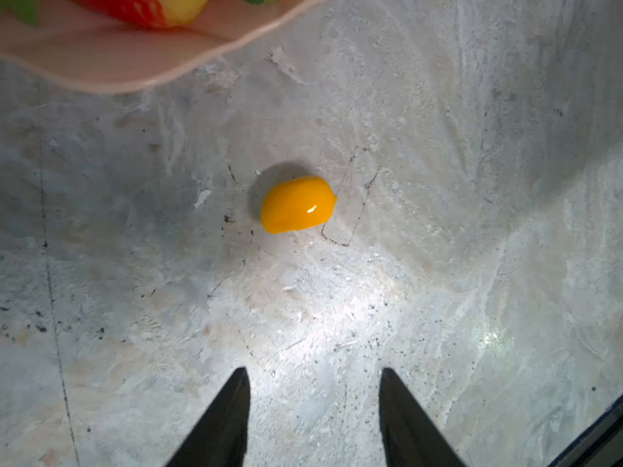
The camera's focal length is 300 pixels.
In terms of distance from the viewer, the longer yellow fruit at (300, 200) is, compared with the shell-shaped peach-pink fruit bowl at (96, 55), farther.
Sideways direction for the shell-shaped peach-pink fruit bowl at (96, 55) to reach alignment with the gripper, in image terms: right.
Along the image's vertical axis, the shell-shaped peach-pink fruit bowl at (96, 55) is displaced from the longer yellow fruit at (300, 200) in this direction: up.
To reach the longer yellow fruit at (300, 200), the shell-shaped peach-pink fruit bowl at (96, 55) would have to move horizontally in the image, toward the right.
